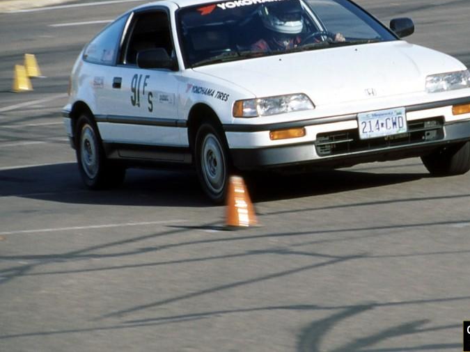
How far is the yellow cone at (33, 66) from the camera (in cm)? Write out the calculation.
Opposite edges: (27, 53), (35, 77)
Physical span: about 38.3 cm
Span in pixels = sqrt((35 - 27)^2 + (77 - 53)^2) = 25 px
Focal length: about 2460 px
Distance = focal length * physical span / span in pixels = 2460 * 38.3 / 25 = 3768.7 cm
